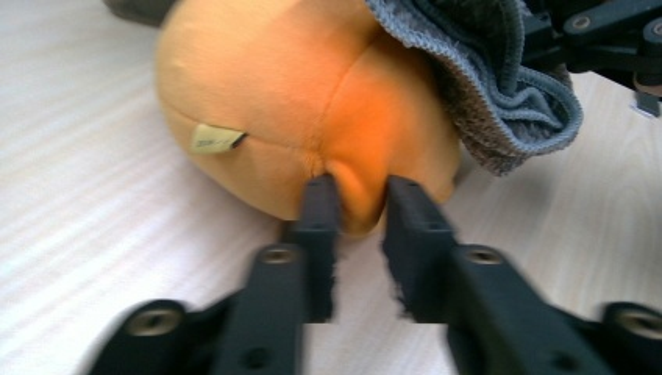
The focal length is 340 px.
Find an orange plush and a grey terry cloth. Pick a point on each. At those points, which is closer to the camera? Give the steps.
Orange plush: pixel (300, 97), depth ≈ 10.5 cm
Grey terry cloth: pixel (516, 110), depth ≈ 13.4 cm
Compare the depths: 10.5 < 13.4
Answer: orange plush
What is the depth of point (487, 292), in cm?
5.5
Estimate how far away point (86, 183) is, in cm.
16.6
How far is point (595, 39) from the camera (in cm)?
11.2
